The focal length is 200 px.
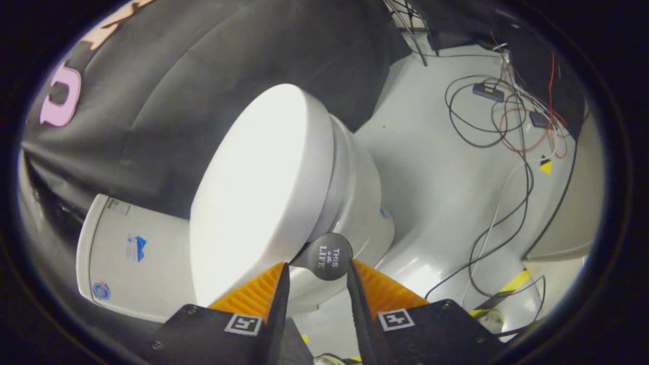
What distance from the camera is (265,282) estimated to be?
0.351ft

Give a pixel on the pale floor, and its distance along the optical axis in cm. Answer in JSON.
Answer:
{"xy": [440, 194], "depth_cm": 37.9}

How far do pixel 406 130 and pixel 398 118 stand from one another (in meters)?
0.06

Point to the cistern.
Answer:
[128, 255]

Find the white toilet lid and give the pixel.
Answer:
[263,188]

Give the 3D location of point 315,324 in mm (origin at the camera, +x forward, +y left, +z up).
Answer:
(400, 20, -423)

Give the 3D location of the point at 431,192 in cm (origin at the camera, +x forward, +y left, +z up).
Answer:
(39.5, -23.3, -2.3)

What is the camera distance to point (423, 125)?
467mm

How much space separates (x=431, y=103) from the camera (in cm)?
46.8

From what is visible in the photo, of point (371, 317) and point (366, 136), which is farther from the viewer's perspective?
point (366, 136)

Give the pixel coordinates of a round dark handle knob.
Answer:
(329, 257)

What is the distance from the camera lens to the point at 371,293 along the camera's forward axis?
0.300 ft

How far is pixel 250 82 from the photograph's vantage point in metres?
0.43

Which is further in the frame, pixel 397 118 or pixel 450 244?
pixel 397 118

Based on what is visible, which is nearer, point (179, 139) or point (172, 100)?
point (172, 100)

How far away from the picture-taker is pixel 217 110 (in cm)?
44.5

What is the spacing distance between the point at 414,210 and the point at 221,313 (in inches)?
16.56

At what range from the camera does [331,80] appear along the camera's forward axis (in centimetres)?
52.8

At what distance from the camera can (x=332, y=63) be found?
491 mm

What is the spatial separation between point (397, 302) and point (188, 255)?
0.51 m

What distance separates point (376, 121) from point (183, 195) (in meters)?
0.69
